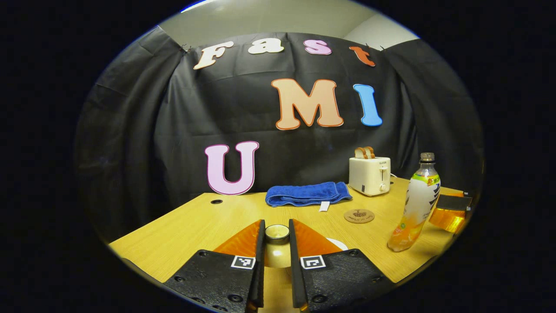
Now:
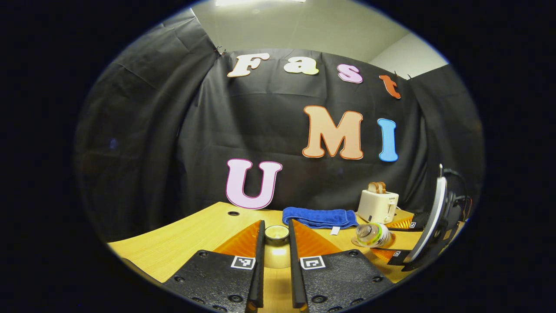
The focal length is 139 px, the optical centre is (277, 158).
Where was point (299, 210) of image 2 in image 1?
[283, 188]
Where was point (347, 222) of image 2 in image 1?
[337, 195]
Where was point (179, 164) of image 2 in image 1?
[159, 162]
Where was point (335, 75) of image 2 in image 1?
[302, 50]
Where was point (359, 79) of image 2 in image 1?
[327, 51]
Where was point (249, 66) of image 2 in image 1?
[214, 55]
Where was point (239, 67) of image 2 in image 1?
[204, 58]
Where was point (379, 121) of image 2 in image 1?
[355, 86]
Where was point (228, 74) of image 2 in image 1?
[194, 67]
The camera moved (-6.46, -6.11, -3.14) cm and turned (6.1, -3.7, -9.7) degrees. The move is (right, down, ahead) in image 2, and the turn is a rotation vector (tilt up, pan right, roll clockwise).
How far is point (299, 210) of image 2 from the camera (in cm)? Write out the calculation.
Match in image 1: (283, 188)
Lens distortion: too large to triangulate
Estimated depth ~ 58.3 cm
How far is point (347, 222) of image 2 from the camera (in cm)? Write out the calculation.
Match in image 1: (337, 195)
Lens distortion: too large to triangulate
Estimated depth ~ 46.6 cm
